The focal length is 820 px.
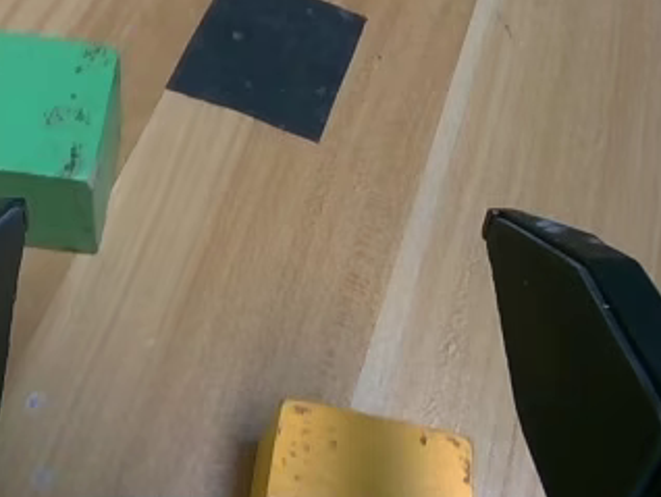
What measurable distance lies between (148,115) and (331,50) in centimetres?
6.3

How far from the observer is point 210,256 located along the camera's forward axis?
221mm

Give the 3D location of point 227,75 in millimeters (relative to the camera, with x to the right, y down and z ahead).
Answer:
(-32, -53, 249)

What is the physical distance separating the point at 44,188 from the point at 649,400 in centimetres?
13.9

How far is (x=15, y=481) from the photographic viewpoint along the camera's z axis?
0.604ft

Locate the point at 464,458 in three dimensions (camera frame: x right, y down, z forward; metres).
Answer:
(0.026, 0.041, 0.170)

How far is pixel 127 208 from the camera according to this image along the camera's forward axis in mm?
223

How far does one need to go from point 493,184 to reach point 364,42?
2.42 inches

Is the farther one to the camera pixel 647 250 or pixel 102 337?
pixel 647 250

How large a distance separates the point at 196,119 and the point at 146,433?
94 millimetres

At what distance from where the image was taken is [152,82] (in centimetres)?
24.3

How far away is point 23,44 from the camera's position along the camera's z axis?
0.190 meters

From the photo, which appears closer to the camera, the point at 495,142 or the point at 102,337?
the point at 102,337

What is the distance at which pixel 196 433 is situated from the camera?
0.651 feet

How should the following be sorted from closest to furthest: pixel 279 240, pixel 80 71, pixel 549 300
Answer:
1. pixel 549 300
2. pixel 80 71
3. pixel 279 240

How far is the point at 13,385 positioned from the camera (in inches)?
7.65

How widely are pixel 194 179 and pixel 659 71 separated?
15.7 cm

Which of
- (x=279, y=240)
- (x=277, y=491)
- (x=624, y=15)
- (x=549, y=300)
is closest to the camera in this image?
(x=549, y=300)

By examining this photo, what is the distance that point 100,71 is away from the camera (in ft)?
0.626

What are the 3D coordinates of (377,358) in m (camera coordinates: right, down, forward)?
(0.011, 0.028, 0.216)

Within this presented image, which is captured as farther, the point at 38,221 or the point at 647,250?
the point at 647,250

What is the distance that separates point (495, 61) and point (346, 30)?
49 mm

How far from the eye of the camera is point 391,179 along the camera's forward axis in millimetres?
243
